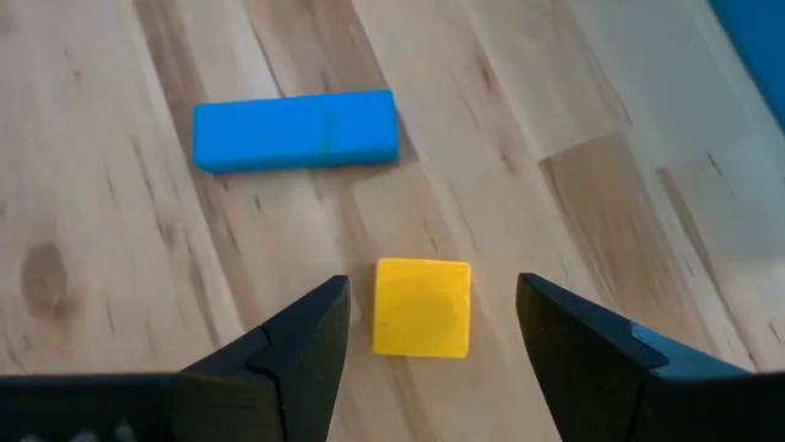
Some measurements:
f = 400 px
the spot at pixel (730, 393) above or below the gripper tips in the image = below
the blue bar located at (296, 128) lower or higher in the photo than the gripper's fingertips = higher
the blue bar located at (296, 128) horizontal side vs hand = left
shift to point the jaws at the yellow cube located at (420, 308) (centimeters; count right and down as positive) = (-0.4, 2.2)
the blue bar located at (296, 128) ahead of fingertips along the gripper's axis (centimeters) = 5.8
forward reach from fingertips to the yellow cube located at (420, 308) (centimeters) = 2.4
